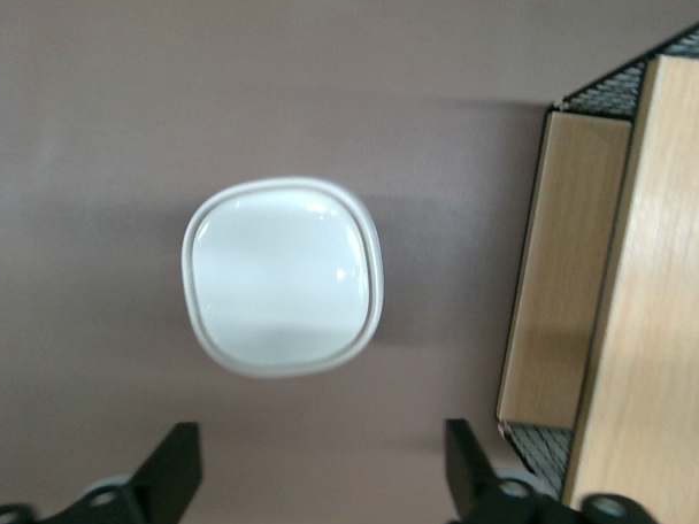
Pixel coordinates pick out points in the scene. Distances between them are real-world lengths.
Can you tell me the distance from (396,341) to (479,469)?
32.6 centimetres

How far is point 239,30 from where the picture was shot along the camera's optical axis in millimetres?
409

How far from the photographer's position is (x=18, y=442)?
45.5 centimetres

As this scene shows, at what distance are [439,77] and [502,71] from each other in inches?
2.29

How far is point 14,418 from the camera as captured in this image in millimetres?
453

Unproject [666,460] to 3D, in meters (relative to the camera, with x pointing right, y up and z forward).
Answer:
(0.196, -0.123, 0.268)

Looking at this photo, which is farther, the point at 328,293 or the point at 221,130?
the point at 221,130

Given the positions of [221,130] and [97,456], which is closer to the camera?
[221,130]

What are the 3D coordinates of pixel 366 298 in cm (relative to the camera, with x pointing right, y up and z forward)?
(1.1, -2.4, 29.6)

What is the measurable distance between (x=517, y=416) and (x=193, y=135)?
0.41 m

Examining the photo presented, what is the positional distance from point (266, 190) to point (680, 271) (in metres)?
0.26

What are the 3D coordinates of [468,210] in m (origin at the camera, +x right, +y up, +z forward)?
(0.112, 0.048, 0.417)

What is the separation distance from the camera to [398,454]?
441 millimetres

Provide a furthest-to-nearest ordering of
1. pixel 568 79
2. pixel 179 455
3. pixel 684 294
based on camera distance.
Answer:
pixel 568 79 → pixel 684 294 → pixel 179 455

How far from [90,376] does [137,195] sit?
7.46 inches

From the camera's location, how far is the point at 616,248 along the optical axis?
10.31 inches

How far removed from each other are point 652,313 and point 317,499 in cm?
35.5

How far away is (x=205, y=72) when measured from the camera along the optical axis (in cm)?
41.4

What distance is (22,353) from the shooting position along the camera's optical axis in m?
0.45

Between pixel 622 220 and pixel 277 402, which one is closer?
pixel 622 220

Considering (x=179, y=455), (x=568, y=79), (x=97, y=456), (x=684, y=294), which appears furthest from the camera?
(x=97, y=456)

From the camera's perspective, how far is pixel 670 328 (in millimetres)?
261

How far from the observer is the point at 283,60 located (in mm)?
410
